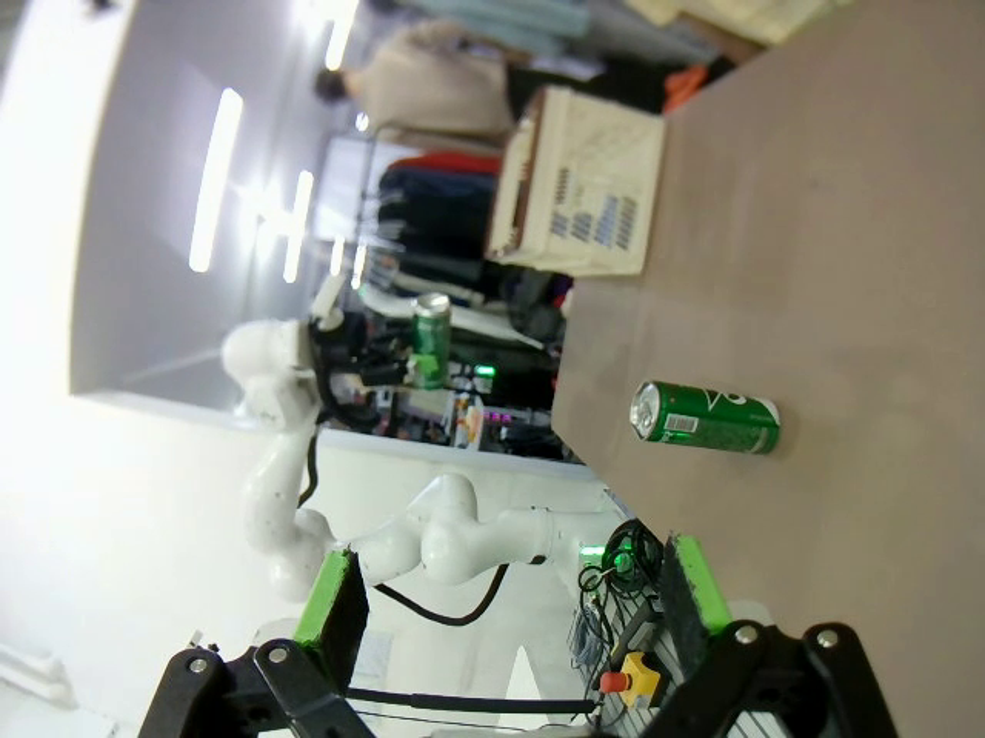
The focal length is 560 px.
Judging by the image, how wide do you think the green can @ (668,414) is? 1.9 inches
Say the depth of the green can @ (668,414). 16.9 inches
